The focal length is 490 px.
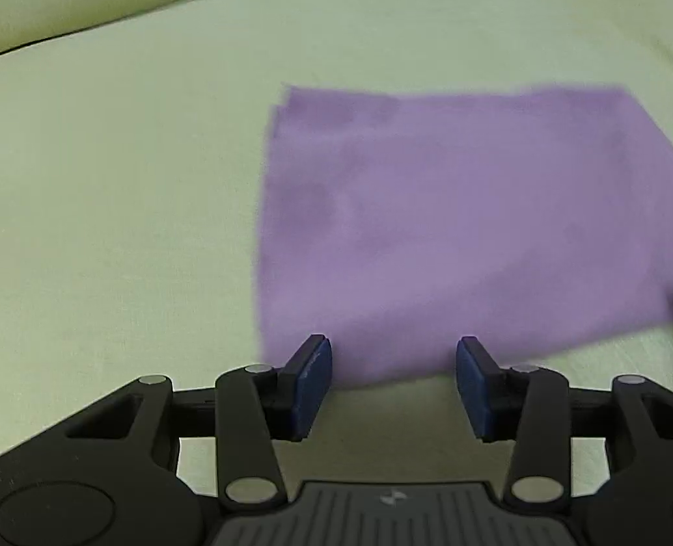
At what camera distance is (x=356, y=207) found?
0.24 metres

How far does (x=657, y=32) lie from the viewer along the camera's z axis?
1.331 feet

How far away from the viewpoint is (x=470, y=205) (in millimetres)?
243

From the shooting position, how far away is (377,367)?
0.655ft

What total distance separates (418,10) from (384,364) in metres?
0.37

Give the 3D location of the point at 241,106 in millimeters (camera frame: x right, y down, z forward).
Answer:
(-70, -116, 325)

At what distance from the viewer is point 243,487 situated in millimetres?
65

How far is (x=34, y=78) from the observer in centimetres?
39.5

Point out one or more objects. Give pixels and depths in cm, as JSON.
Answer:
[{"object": "purple cloth", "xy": [461, 227], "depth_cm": 23.6}]

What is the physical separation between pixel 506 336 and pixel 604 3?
0.49 m

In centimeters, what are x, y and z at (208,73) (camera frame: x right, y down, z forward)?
(-10.7, -15.8, 36.0)

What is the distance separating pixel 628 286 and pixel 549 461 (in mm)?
189

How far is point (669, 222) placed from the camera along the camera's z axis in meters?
0.23

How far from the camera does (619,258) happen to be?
22.2 cm

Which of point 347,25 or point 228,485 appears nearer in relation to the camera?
point 228,485

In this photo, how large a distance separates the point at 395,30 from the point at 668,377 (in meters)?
0.35

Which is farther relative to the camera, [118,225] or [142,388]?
[118,225]

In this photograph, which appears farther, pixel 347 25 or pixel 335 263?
pixel 347 25
